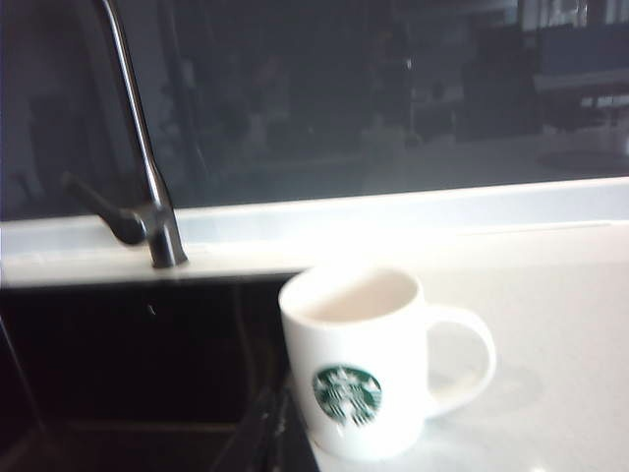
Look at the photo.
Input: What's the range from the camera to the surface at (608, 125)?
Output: 0.535m.
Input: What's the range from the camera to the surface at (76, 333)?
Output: 0.578m.
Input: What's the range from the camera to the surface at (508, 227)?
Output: 0.578m.
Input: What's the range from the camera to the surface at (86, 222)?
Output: 0.690m.
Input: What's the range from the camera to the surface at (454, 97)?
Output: 0.555m.
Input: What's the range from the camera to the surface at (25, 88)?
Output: 0.648m.
